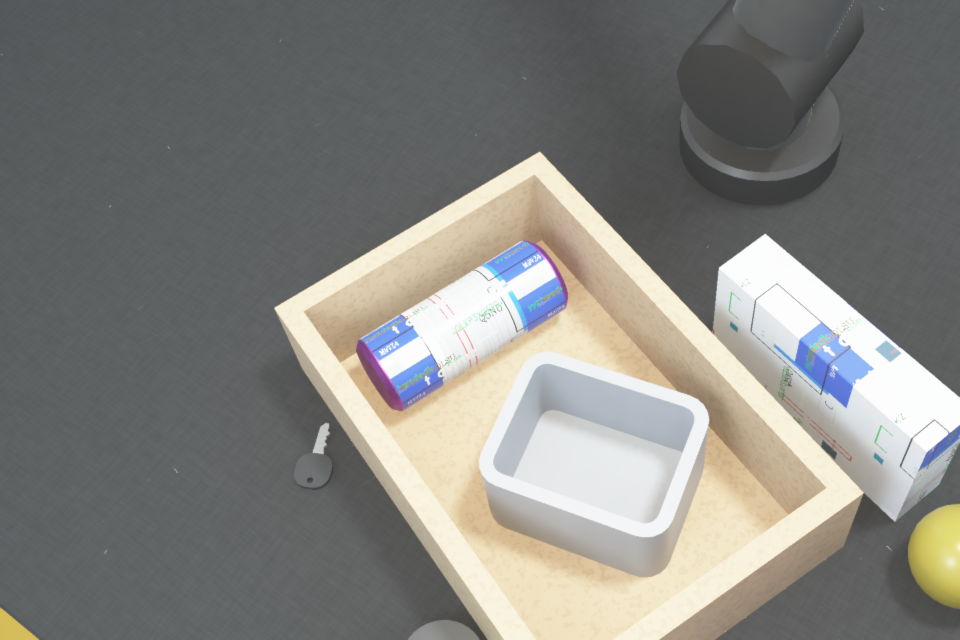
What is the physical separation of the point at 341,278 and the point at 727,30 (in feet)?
0.935

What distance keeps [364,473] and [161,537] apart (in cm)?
13.2

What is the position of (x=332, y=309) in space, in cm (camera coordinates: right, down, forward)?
(-9.3, -0.7, 75.8)

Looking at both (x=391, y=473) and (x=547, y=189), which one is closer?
(x=391, y=473)

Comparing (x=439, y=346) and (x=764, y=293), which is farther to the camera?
(x=439, y=346)

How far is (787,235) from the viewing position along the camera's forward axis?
82.4cm

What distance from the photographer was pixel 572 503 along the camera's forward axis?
66.7 centimetres

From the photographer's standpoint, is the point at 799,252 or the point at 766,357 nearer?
the point at 766,357

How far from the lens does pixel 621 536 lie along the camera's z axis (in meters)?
0.662

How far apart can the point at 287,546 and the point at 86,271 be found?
0.901 ft

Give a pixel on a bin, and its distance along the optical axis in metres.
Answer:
[595,462], 0.742 metres

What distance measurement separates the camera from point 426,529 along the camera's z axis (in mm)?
663

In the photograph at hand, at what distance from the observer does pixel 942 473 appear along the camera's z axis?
0.699 metres

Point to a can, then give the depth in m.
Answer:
(462, 325), 0.752 m

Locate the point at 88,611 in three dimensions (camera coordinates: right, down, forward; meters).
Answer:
(-0.237, 0.177, 0.733)

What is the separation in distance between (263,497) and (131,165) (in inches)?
12.23

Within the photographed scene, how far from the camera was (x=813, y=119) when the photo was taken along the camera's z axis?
0.831 metres

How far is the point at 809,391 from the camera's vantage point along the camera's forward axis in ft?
2.299

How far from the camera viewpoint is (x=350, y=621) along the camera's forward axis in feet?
2.333
